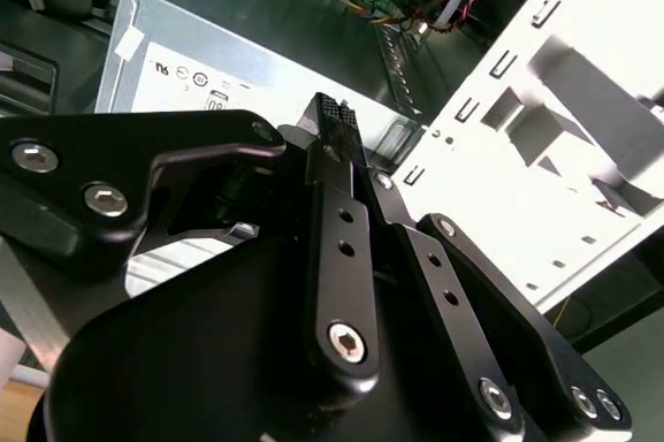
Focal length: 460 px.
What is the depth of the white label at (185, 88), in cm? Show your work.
Physical size: about 5.2 cm
Edge pixels: (140, 76), (252, 106)
Size in pixels = sqrt((252 - 140)^2 + (106 - 76)^2) = 116 px
Distance = focal length * physical size / size in pixels = 460 * 5.2 / 116 = 20.6 cm
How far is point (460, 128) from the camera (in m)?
0.195
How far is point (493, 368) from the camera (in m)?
0.080
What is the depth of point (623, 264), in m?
1.560
